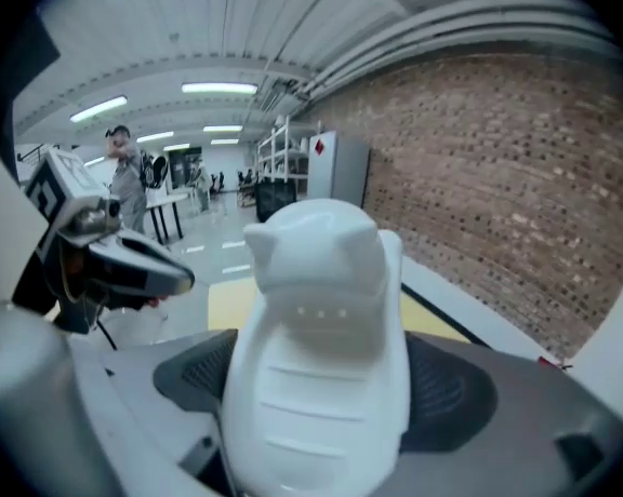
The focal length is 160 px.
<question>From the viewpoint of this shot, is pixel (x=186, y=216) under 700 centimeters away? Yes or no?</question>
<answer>yes</answer>
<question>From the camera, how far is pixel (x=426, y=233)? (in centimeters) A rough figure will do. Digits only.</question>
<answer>130</answer>
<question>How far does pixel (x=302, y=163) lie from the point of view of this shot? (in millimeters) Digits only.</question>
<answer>3220</answer>
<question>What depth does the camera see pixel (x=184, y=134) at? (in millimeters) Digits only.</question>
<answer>3818</answer>
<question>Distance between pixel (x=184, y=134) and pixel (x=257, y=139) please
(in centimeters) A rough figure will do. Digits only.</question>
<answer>243</answer>
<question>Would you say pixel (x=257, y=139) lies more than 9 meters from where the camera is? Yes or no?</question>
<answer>no</answer>
